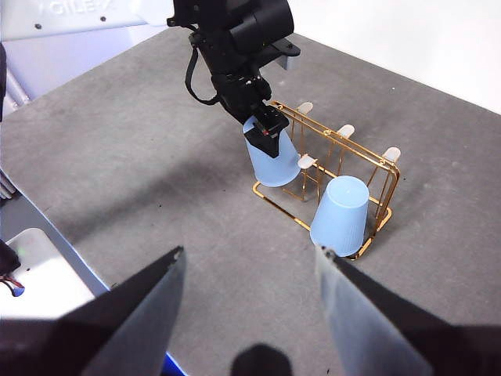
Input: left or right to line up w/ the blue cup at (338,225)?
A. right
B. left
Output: A
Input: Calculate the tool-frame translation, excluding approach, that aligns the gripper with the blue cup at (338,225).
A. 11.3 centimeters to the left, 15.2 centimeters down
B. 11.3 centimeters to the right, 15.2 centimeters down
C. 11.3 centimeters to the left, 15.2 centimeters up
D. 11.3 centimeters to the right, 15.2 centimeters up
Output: B
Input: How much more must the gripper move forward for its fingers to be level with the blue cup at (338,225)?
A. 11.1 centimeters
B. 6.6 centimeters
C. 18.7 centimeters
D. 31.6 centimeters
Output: D
